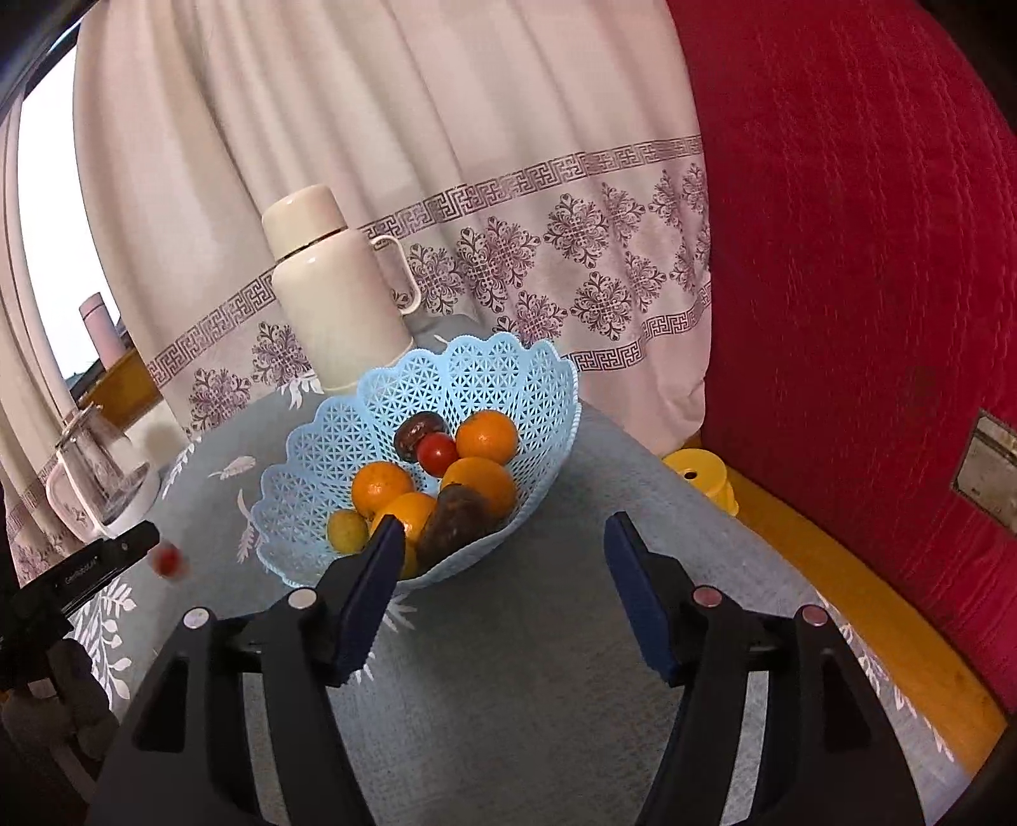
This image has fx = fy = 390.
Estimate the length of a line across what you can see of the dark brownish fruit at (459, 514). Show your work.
Actual size ≈ 3.4 cm
Opposite edges: (420, 538), (485, 500)
Size in the image = sqrt((485 - 420)^2 + (538 - 500)^2) = 75 px
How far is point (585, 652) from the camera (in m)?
0.134
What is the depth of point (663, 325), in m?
0.846
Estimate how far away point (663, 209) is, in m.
0.706
